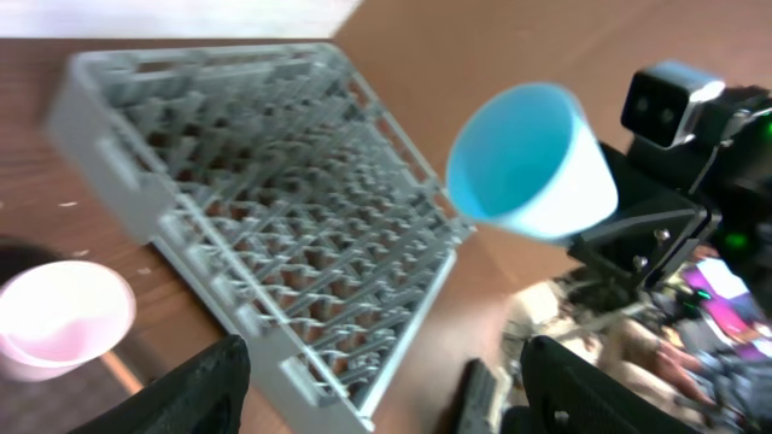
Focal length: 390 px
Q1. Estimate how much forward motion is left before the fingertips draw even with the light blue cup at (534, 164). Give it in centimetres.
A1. That'd be 13.3 centimetres.

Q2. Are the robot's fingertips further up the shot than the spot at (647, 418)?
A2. Yes.

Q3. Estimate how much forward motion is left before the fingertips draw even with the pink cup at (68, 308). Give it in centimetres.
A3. That'd be 16.0 centimetres.

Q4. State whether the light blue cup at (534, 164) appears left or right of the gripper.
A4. That's right.

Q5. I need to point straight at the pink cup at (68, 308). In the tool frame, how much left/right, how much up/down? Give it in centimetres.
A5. It's 24.1 centimetres left and 11.7 centimetres down in the gripper's frame.

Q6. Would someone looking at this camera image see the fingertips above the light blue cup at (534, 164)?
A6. No.

